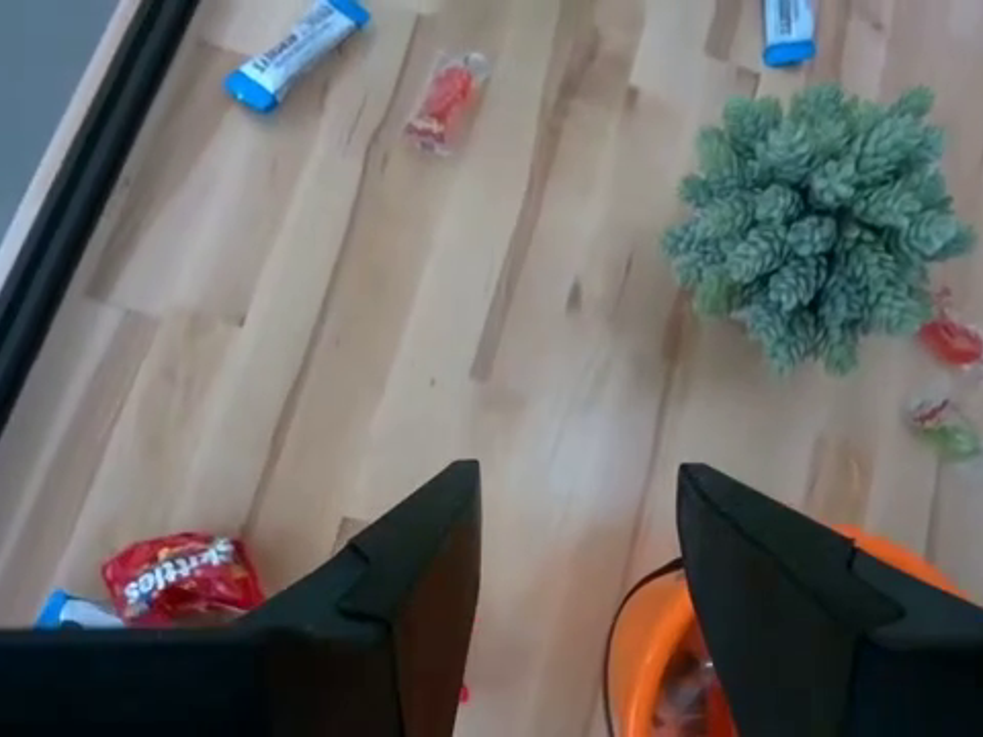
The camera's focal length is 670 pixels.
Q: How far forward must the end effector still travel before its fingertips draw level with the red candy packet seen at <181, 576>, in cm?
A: Still 17.0 centimeters.
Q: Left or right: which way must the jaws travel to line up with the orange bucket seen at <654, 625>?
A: Going by the photo, right.
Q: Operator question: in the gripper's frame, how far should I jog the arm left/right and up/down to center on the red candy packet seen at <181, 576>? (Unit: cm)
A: Move 17.6 centimeters left and 14.6 centimeters down.
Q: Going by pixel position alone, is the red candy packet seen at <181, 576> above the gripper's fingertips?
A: No.
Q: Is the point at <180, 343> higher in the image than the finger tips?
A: Yes.
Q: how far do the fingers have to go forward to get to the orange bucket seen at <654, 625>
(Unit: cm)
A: 11.9 centimeters from the fingertips.
